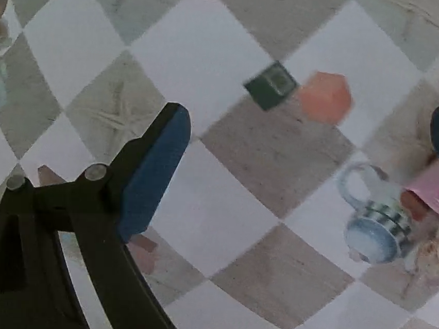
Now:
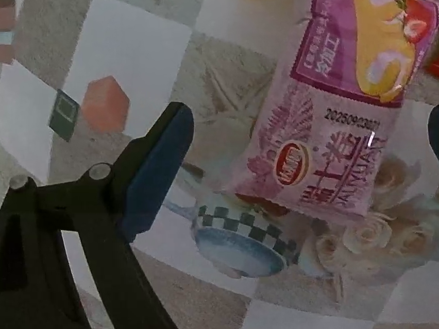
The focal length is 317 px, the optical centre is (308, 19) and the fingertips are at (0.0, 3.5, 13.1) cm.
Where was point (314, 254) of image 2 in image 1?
[417, 253]
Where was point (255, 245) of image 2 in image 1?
[388, 238]
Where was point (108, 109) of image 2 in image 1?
[331, 103]
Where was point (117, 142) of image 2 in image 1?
[326, 132]
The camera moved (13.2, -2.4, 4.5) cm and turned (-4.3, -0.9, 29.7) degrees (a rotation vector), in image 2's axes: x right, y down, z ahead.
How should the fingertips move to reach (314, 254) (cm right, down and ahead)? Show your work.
Same point in image 1: (417, 253)
Lens distortion: too large to triangulate
Depth by eye ≈ 11.6 cm
Right of the camera ≈ 0.3 cm
Down from the camera ≈ 10.8 cm
Offset = (right, down, depth) - fingertips = (0.3, 10.8, 11.6) - (0.0, 3.5, 13.1) = (0.3, 7.3, -1.5) cm
Would the fingertips close on that exact spot? no
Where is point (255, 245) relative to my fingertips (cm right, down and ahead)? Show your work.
Same point in image 1: (388, 238)
Lens distortion: too large to triangulate
Depth by eye ≈ 11.7 cm
Right of the camera ≈ -2.4 cm
Down from the camera ≈ 10.4 cm
Offset = (right, down, depth) - fingertips = (-2.4, 10.4, 11.7) - (0.0, 3.5, 13.1) = (-2.4, 6.9, -1.4) cm
Would the fingertips close on that exact spot? no
